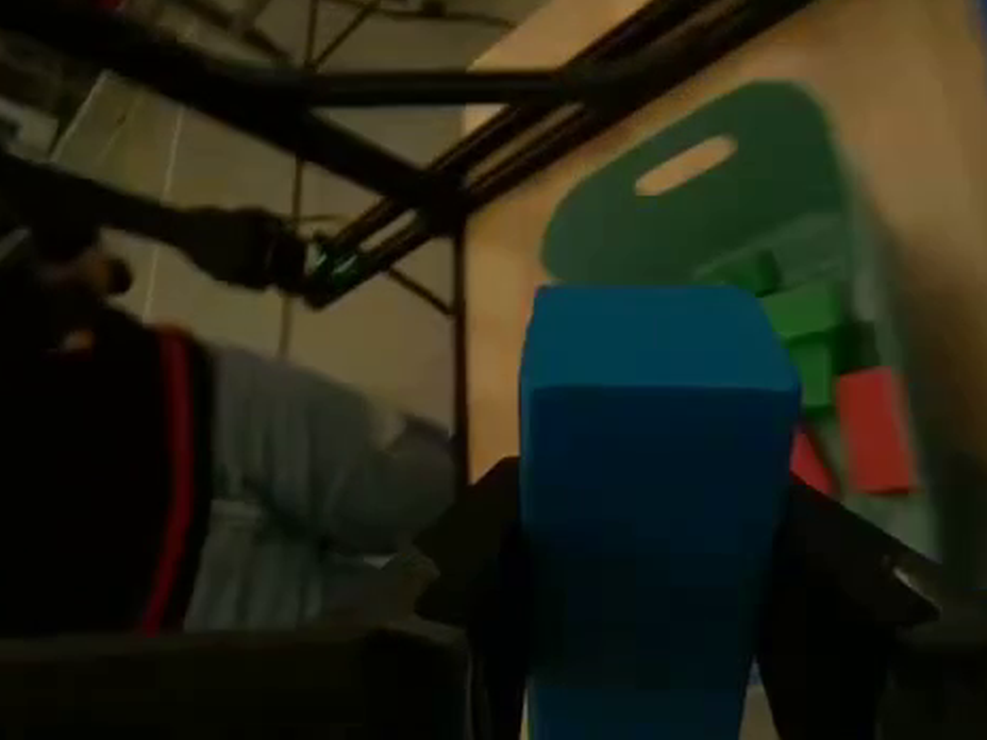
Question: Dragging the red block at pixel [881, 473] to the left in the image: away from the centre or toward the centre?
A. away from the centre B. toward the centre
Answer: B

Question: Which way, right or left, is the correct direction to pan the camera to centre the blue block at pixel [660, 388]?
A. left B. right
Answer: B

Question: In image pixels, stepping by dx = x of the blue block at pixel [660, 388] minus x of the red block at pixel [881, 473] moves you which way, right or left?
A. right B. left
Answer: B

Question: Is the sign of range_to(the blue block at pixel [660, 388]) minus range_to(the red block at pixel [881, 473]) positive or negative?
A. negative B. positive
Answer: A

